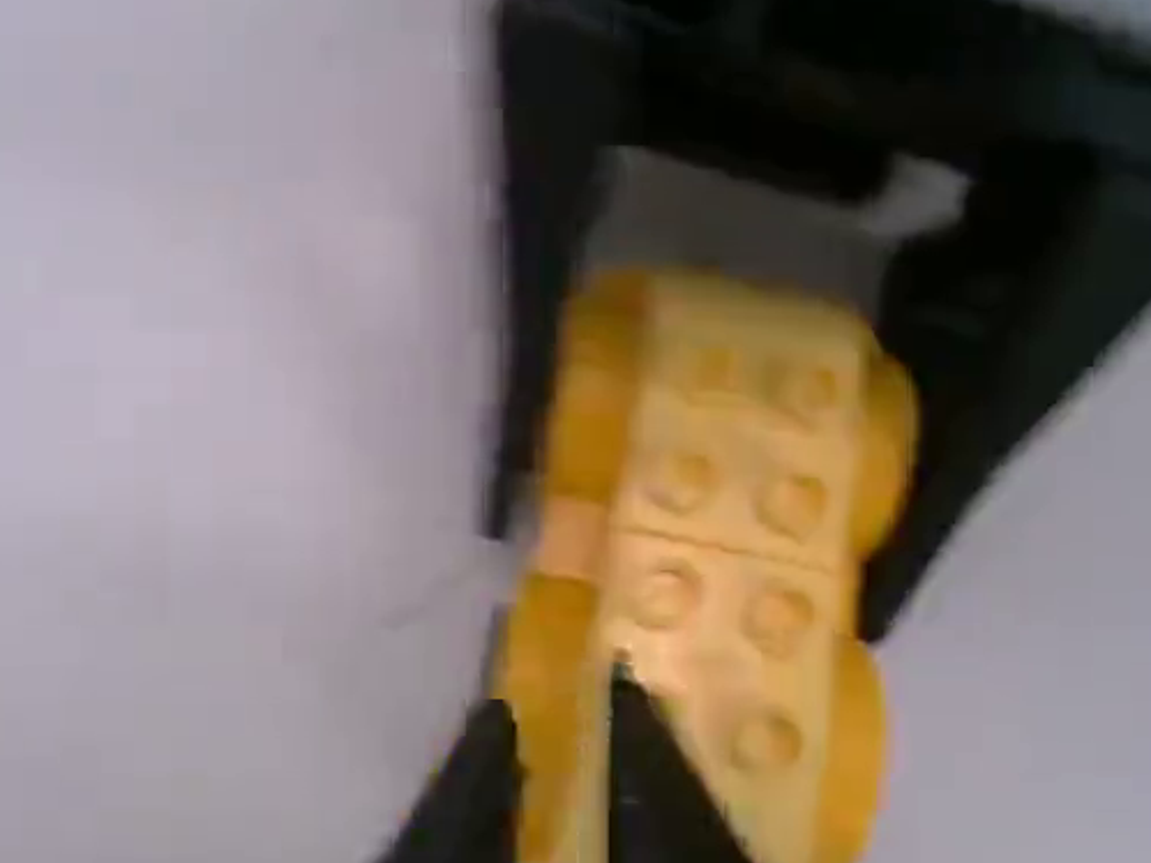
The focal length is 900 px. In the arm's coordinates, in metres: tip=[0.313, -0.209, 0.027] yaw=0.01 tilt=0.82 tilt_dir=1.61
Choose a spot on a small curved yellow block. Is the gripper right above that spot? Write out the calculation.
Small curved yellow block: pixel (732, 439)
Going straight down, the gripper lands at: (570, 742)
Gap right in the picture ≈ 0.023 m
Gap up in the picture ≈ 0.040 m
Picture right, in the arm's axes = (cos(yaw), sin(yaw)) = (cos(0.01), sin(0.01)) = (1.000, 0.010)
Picture up, in the arm's axes = (-sin(yaw), cos(yaw)) = (-0.010, 1.000)
Move = gap right × picture right + gap up × picture up = 0.023 × (1.000, 0.010) + 0.040 × (-0.010, 1.000) = (0.023, 0.040) m
New position = tip + move = (0.313, -0.209) + (0.023, 0.040) = (0.336, -0.169) m
Distance to move = √(0.023² + 0.040²) = 0.046 m
Lined up (within 0.02 m)? 0.046 ≥ 0.02, so no
